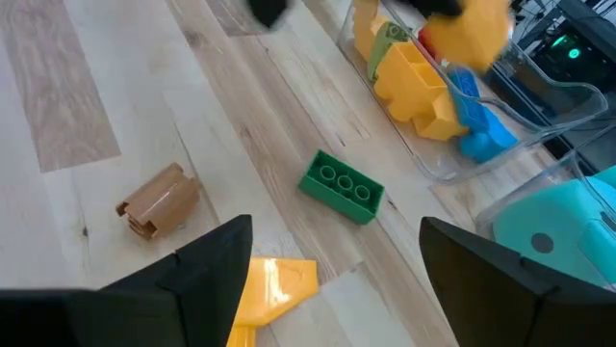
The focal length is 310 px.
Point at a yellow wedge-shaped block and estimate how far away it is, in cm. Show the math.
Position in the image: (281, 280)
Opposite edges: (275, 318), (278, 259)
Apparent span = √((278 - 275)² + (318 - 259)²) = 59 px
Actual span ≈ 3.3 cm
Distance = focal length · actual span / apparent span = 310 · 3.3 / 59 = 17.3 cm
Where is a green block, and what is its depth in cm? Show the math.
Position in the image: (334, 183)
Opposite edges: (308, 168), (377, 209)
Apparent span = √((377 - 308)² + (209 - 168)²) = 80 px
Actual span ≈ 6.4 cm
Distance = focal length · actual span / apparent span = 310 · 6.4 / 80 = 24.8 cm
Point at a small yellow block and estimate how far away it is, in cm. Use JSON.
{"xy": [246, 332], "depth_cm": 16.8}
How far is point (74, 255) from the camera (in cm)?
18.3
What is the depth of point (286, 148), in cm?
27.8
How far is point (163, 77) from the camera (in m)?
0.273
